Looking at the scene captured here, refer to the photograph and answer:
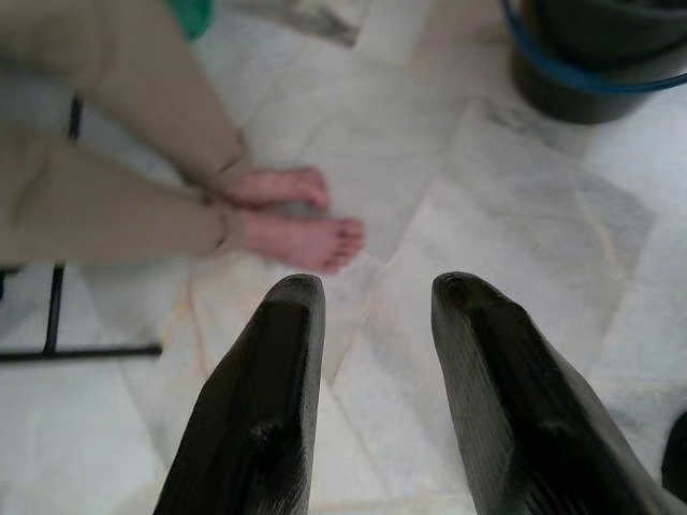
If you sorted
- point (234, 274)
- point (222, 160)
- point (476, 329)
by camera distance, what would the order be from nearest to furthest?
point (476, 329)
point (222, 160)
point (234, 274)

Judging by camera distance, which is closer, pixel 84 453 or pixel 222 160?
pixel 222 160

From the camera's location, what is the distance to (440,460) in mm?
639

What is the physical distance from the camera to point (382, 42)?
805 mm

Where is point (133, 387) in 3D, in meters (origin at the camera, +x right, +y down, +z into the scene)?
(-0.384, 0.240, 0.793)

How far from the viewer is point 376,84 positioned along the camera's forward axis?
0.788m

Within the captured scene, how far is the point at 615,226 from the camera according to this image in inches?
25.39

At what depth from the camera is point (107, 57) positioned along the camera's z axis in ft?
1.363

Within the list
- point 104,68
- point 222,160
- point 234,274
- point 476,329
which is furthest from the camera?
point 234,274

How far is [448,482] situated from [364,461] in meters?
0.126

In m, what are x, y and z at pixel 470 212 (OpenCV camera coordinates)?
(0.202, -0.070, 0.696)

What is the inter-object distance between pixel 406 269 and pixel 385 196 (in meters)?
0.128

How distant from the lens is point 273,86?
0.830m

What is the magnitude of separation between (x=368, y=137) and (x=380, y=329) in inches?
13.08

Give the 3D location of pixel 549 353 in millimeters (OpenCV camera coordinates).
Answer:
(31, 15, 66)

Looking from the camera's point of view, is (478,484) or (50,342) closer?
(478,484)

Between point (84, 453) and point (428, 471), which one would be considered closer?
point (428, 471)

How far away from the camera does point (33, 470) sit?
0.830 meters

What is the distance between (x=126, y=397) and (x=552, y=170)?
834 millimetres

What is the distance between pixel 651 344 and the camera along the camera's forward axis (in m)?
0.609

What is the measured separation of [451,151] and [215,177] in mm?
382

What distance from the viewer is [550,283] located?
652mm

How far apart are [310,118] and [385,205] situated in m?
0.224
